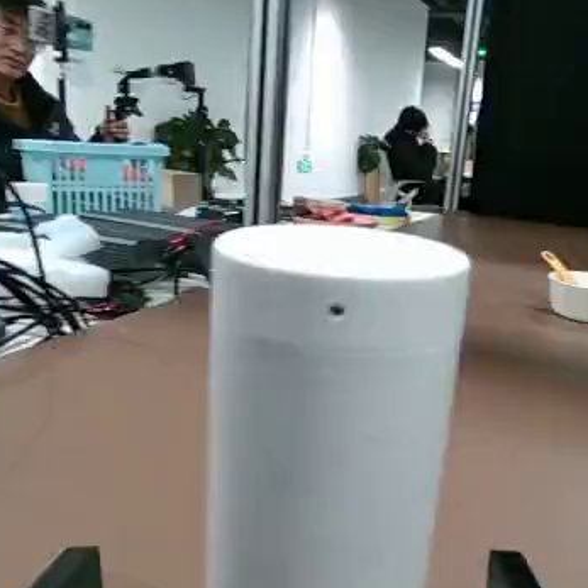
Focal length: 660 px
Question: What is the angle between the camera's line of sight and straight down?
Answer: Approx. 76°.

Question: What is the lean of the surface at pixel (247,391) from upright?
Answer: Approx. 2°.

